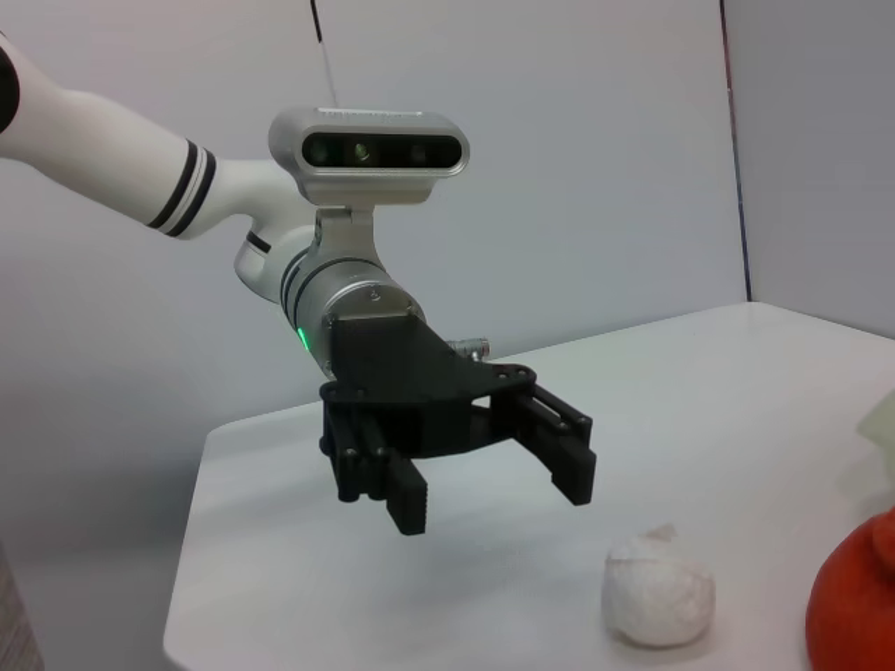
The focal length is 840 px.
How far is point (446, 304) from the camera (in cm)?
90.9
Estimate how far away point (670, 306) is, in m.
0.95
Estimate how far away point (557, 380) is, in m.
0.81
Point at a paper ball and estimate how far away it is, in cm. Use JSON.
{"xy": [657, 594], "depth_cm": 39.7}
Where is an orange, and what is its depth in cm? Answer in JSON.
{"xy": [860, 600], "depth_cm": 34.9}
